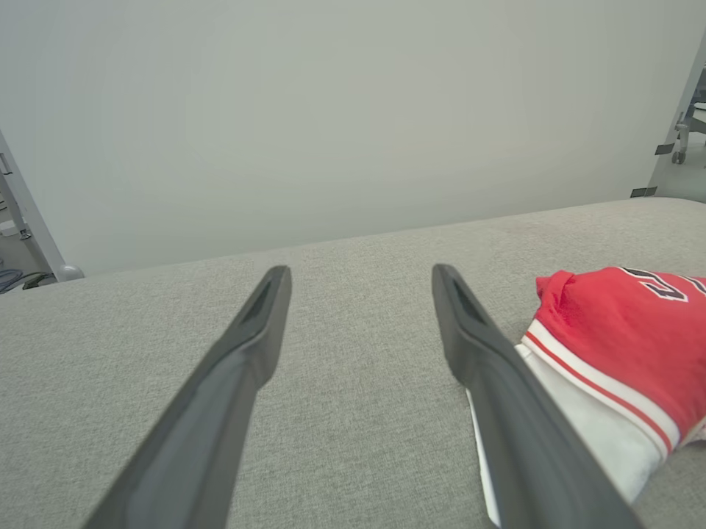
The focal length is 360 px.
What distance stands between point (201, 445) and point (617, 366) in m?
0.23

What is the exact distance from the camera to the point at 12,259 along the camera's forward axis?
1167 millimetres

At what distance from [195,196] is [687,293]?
0.64 m

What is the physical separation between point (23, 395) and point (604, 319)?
404mm

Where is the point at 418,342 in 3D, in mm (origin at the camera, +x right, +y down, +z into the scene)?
(51, 60, 280)

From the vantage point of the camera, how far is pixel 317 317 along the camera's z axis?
12.21 inches

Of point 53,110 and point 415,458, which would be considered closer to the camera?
point 415,458

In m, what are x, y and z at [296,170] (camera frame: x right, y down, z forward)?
(-0.098, -0.163, 0.614)

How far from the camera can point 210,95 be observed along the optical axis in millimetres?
529

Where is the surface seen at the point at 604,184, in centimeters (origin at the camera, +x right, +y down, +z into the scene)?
(51.8, -16.5, 73.2)

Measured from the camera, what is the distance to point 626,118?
0.66 meters

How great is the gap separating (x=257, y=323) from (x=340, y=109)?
1.826 ft

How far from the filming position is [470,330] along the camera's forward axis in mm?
82

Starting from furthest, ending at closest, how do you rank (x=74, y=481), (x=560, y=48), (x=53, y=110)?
(x=560, y=48) → (x=53, y=110) → (x=74, y=481)

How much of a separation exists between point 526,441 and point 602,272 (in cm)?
24.4

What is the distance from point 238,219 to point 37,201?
32.8 cm

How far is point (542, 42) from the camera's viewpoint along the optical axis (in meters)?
0.56

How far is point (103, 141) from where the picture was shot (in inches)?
21.20

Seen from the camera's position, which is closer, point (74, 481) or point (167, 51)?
point (74, 481)

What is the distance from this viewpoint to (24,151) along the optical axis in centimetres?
52.5

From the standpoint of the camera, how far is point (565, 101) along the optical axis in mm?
621

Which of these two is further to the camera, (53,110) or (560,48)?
(560,48)

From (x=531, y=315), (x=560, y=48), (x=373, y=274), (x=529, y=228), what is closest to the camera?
(x=531, y=315)
